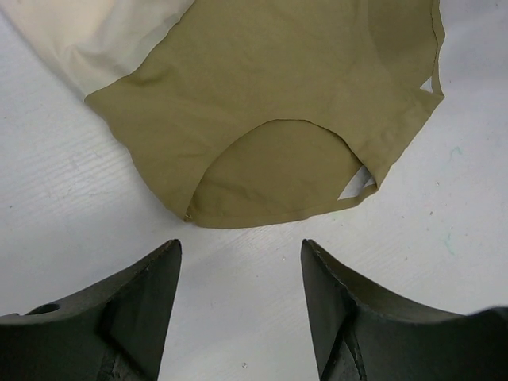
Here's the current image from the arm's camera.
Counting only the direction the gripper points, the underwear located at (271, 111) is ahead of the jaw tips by 12.6 cm.
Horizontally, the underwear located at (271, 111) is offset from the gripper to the right.
